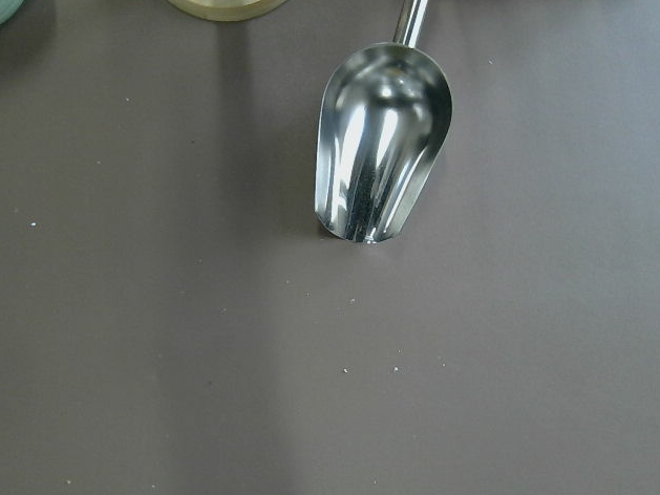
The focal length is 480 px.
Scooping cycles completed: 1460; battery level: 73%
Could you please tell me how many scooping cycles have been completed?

1460 scooping cycles have been completed.

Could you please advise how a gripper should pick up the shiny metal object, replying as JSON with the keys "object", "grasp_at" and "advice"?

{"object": "metal scoop", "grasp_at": "handle", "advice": "Close the gripper firmly around the narrow handle and lift gently, keeping the scoop level."}

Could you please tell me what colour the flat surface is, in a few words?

Dark brownish grey.

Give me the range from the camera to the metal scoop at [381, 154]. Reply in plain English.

It's about 14.7 inches away.

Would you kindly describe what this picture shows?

A shiny metal scoop lies on a dark brownish-grey surface scattered with a few tiny pale specks, with parts of a pale yellowish rounded object and a teal object at the top edge.

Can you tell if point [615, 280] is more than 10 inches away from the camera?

Yes.

